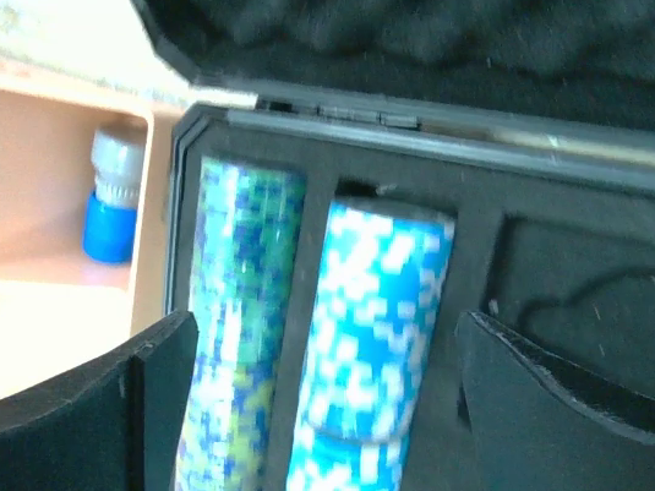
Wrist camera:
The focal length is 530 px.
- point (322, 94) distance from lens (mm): 164
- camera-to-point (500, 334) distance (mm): 118
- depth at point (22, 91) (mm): 201
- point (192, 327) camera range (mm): 145
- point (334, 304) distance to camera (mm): 157
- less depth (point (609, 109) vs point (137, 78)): point (609, 109)
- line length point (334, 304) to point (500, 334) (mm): 53
